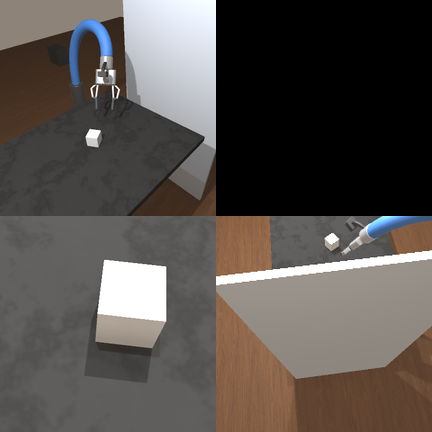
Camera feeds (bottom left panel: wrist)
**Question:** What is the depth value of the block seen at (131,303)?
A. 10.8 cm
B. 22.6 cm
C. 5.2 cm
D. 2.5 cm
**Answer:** B.

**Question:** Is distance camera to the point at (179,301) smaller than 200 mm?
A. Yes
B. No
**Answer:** B.

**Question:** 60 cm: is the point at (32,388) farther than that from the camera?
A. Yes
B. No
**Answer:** B.

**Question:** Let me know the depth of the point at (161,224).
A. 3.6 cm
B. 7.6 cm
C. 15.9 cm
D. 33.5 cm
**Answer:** D.

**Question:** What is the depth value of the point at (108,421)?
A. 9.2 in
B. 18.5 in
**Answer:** A.

